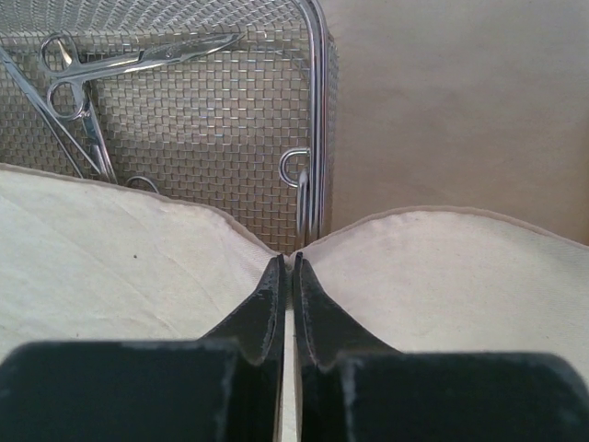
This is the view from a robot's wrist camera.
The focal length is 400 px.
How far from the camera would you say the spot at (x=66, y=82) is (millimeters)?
Roughly 253 mm from the viewpoint.

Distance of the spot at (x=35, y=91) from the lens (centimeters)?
About 25.7 cm.

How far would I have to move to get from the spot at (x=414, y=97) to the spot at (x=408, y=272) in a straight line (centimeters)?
approx 9.2 cm

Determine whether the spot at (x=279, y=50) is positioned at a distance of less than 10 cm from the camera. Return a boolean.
false

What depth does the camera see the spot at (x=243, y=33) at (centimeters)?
The depth is 22.0 cm.

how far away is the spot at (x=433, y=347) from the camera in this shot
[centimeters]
Its depth is about 21.3 cm.

